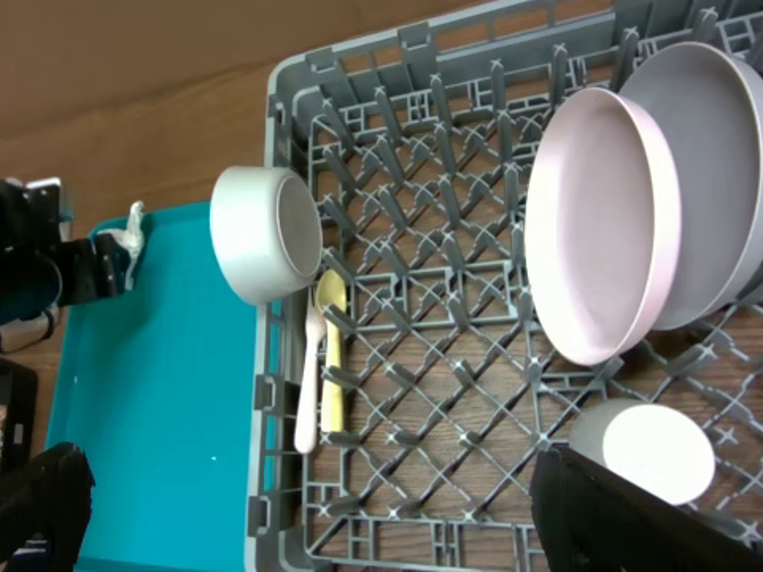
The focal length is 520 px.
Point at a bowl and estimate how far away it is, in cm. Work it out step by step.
Location: (701, 92)
Opposite edges: (691, 43), (730, 300)
Size in pixels = √((730 - 691)² + (300 - 43)²) = 260 px
Real size ≈ 15.6 cm
Distance = focal length × real size / size in pixels = 520 × 15.6 / 260 = 31.2 cm
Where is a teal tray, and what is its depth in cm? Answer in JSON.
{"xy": [158, 359], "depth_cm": 59.4}
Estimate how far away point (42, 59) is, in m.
0.71
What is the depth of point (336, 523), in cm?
45.0
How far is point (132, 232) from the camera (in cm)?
64.0
